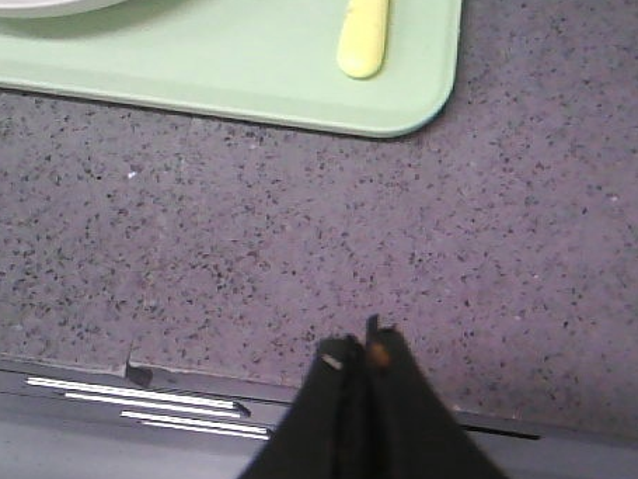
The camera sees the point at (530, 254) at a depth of 29.9 centimetres.
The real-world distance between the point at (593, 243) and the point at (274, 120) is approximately 15.4 centimetres.
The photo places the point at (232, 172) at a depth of 31.9 centimetres.
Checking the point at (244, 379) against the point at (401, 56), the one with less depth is the point at (244, 379).
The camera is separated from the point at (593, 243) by 30.0 centimetres.
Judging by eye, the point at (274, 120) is 31.8 centimetres from the camera.
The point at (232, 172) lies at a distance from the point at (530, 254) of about 13.9 centimetres.
